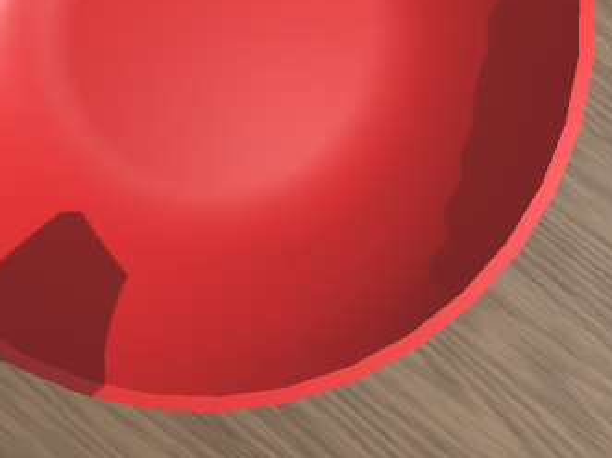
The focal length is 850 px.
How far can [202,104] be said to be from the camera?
0.20 m

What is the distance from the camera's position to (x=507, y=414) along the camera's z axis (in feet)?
0.66

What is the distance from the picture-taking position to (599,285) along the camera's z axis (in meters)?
0.20

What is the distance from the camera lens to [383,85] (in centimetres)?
19.6

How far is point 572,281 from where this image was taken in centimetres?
20.1

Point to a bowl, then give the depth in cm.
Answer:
[202, 45], 19.6 cm
